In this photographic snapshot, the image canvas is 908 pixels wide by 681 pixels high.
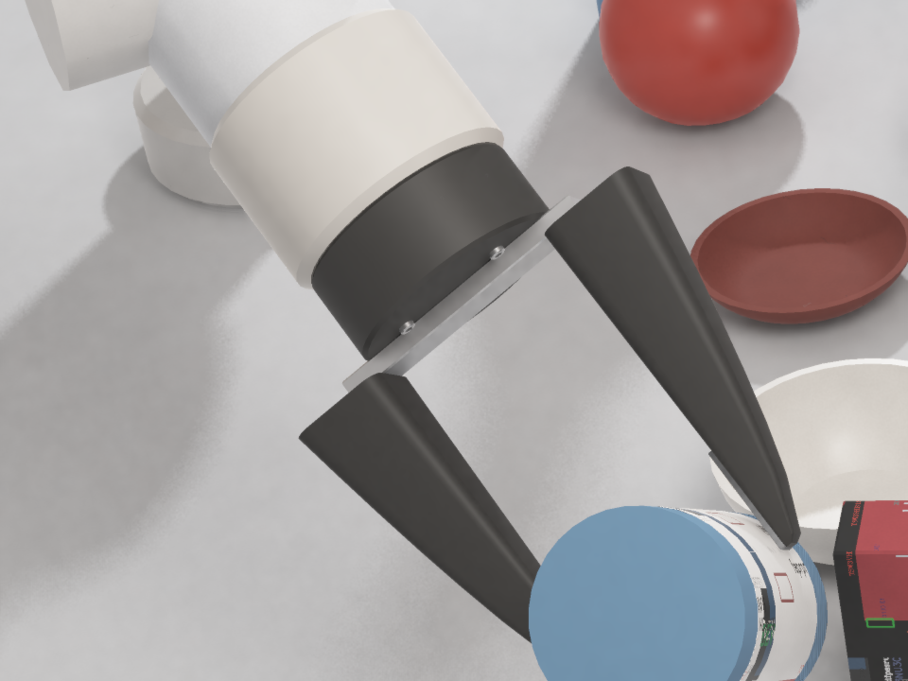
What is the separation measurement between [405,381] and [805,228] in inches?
12.80

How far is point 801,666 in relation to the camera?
100.4 centimetres

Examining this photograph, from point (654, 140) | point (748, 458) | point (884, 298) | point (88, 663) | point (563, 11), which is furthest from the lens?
point (563, 11)

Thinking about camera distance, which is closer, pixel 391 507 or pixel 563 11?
pixel 391 507

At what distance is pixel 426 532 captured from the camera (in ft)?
3.33

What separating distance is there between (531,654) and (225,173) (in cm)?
21.5

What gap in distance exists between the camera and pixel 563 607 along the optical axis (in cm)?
94.0

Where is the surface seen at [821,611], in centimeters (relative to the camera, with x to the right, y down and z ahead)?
(10.4, 7.7, 101.3)

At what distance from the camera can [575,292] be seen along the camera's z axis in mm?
1332

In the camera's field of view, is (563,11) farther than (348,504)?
Yes

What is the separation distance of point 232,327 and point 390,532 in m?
0.16

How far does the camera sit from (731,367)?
39.22 inches

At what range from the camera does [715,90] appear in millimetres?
1378

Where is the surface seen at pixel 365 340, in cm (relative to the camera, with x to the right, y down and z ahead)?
(-2.5, 0.0, 101.6)

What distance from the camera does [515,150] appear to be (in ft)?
4.68

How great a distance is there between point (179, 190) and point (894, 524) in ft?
1.48

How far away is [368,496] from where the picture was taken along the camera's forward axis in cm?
102.1
